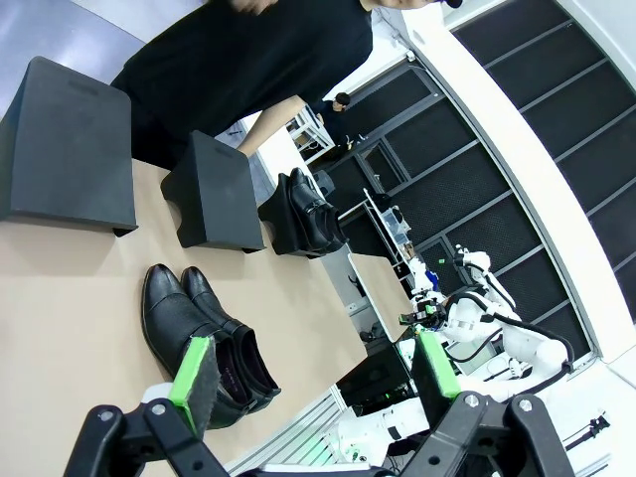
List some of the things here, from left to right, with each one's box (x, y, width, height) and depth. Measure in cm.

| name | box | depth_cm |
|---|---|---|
| black plastic step stool | [0, 57, 137, 179] | 39.9 |
| black leather shoe | [141, 264, 114, 164] | 48.8 |
| black plastic step stool | [161, 131, 104, 121] | 70.3 |
| black leather shoe | [182, 267, 98, 146] | 52.5 |
| black plastic step stool | [258, 173, 66, 85] | 101.7 |
| black leather shoe | [288, 168, 43, 83] | 104.1 |
| black leather shoe | [324, 204, 25, 49] | 110.5 |

